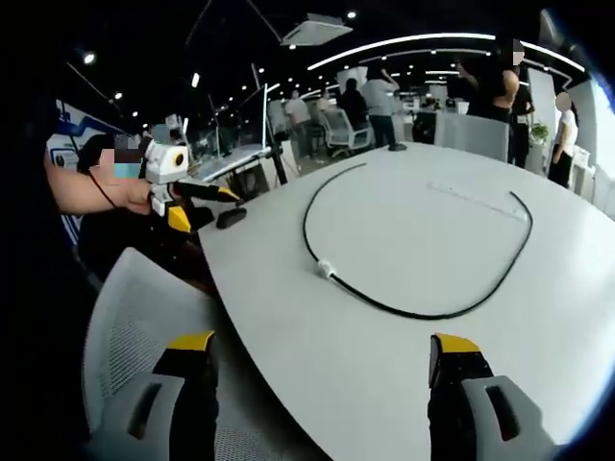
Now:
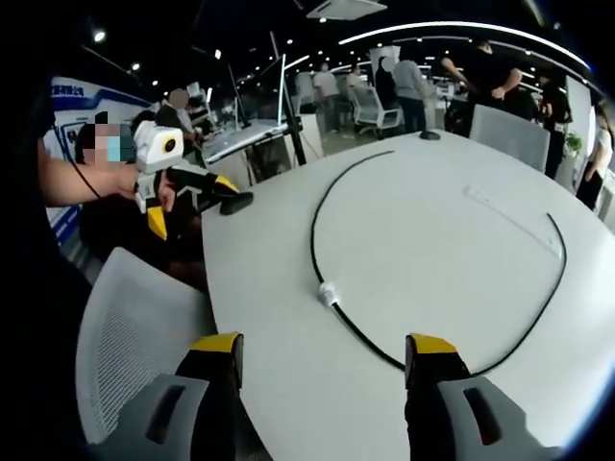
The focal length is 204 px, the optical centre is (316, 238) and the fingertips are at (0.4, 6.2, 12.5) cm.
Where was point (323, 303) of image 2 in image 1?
[322, 277]
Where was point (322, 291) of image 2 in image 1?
[320, 266]
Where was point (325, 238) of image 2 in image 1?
[316, 233]
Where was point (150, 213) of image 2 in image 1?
[172, 212]
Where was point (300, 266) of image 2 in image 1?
[297, 254]
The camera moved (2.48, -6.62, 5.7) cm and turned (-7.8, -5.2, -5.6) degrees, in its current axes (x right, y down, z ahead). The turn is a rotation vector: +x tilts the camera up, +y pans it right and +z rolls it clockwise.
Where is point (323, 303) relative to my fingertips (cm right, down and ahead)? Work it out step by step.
Match in image 1: (322, 277)
Lens distortion: small
Corrected for the turn = (322, 277) rotated by (7.8, 5.2, 5.6) degrees = (338, 250)
Disparity in y = 250 - 303 = -53 px
Pixels from centre = 250 - 238 = 12 px
Depth = (focal length · move down - pixels from centre · move ahead) / disparity = (204 · (-6.62) - 12 · 5.7) / (-53) = (-1350.48 - 68.4) / (-53) = -1418.88 / (-53) = 26.8 cm
Right of the camera ≈ 0.9 cm
Down from the camera ≈ 8.9 cm
From the fingertips = (right, down, depth) - fingertips = (0.9, 8.9, 26.8) - (0.4, 6.2, 12.5) = (0.5, 2.7, 14.3) cm
Between the fingers? no
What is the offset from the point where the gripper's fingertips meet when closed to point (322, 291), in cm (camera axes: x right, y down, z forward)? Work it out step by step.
Match in image 1: (320, 266)
Lens distortion: small
Corrected for the turn = (320, 266) rotated by (7.8, 5.2, 5.6) degrees = (337, 239)
Disparity in y = 239 - 291 = -52 px
Pixels from centre = 239 - 238 = 1 px
Depth = (focal length · move down - pixels from centre · move ahead) / disparity = (204 · (-6.62) - 1 · 5.7) / (-52) = (-1350.48 - 5.7) / (-52) = -1356.18 / (-52) = 26.1 cm
Right of the camera ≈ 0.8 cm
Down from the camera ≈ 7.0 cm
From the fingertips = (right, down, depth) - fingertips = (0.8, 7.0, 26.1) - (0.4, 6.2, 12.5) = (0.4, 0.8, 13.6) cm
Between the fingers? no
